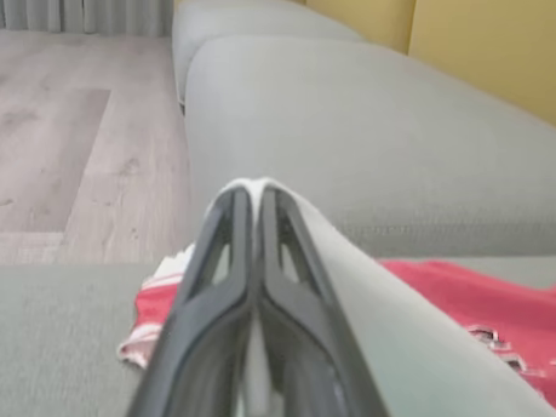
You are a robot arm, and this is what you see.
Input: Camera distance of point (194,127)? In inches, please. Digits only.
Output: 47.3
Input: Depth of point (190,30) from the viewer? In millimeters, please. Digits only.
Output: 1846
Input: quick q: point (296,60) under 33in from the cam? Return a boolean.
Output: false
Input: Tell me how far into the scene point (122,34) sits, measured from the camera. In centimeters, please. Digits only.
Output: 347.0
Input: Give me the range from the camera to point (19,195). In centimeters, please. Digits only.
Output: 134.2
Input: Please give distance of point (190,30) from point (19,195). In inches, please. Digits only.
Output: 31.6
